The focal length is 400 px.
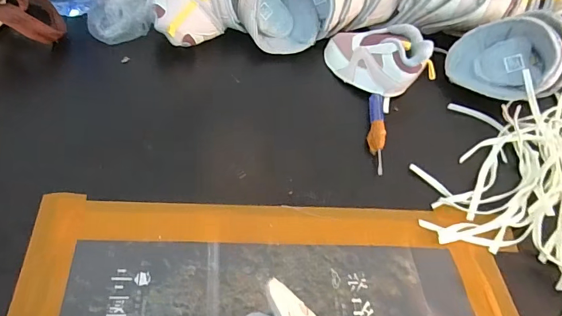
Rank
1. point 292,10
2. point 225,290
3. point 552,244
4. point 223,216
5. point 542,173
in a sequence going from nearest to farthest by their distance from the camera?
point 225,290 < point 223,216 < point 552,244 < point 542,173 < point 292,10

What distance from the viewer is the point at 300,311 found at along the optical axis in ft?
0.98

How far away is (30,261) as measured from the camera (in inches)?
13.00

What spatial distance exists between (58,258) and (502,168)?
0.49m

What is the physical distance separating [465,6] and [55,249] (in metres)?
0.59

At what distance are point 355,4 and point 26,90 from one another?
0.48m

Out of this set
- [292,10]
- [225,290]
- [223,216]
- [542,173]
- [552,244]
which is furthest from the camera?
[292,10]

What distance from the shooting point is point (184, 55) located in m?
0.56

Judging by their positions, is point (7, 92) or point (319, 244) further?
point (7, 92)

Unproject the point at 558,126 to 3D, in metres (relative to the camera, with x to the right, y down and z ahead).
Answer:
(0.337, -0.039, 0.538)

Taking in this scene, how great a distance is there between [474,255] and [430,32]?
386 mm

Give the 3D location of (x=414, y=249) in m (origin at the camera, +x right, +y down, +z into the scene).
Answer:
(0.127, 0.089, 0.407)

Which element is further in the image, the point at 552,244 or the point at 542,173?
the point at 542,173

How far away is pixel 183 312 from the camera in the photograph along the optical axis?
1.071 feet

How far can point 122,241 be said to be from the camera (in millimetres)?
357

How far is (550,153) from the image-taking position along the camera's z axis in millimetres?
506

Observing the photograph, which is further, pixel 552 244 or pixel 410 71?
pixel 410 71

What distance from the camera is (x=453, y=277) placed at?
1.307ft

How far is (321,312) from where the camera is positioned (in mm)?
349

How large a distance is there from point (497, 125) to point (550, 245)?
0.16 metres

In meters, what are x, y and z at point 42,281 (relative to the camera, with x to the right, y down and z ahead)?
(-0.206, 0.108, 0.322)

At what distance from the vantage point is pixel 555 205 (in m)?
0.46

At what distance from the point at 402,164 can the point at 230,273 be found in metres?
0.24
